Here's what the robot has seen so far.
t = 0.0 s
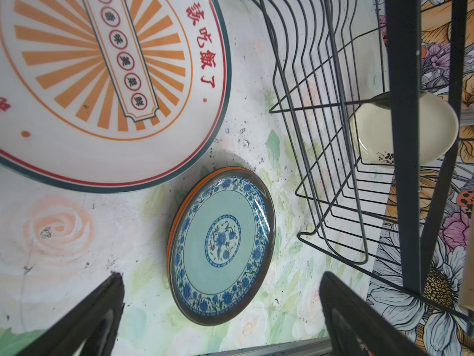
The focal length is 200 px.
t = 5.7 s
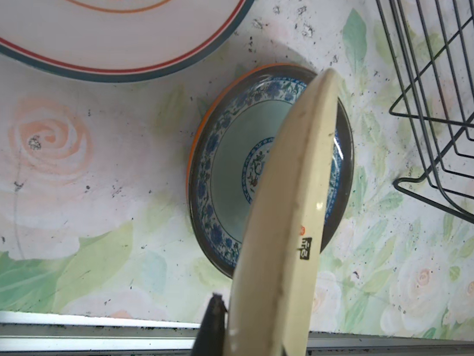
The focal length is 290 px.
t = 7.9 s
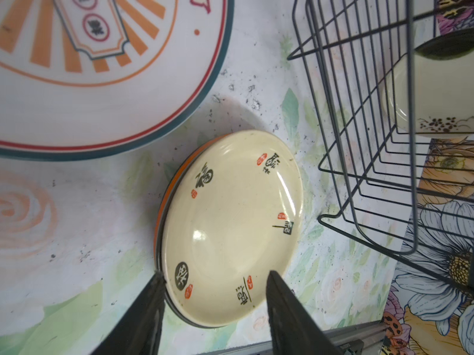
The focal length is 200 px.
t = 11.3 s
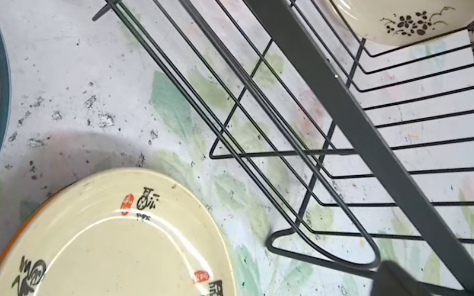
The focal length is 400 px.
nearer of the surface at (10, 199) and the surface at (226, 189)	The surface at (10, 199)
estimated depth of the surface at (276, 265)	0.355 m
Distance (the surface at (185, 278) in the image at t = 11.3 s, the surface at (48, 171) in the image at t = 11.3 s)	0.106 m
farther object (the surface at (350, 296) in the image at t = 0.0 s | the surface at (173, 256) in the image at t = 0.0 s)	The surface at (173, 256) in the image at t = 0.0 s
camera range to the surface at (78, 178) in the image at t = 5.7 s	0.180 m
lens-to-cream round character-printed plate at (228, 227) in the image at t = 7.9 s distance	0.178 m
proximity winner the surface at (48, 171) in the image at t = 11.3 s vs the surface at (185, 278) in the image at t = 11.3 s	The surface at (48, 171) in the image at t = 11.3 s
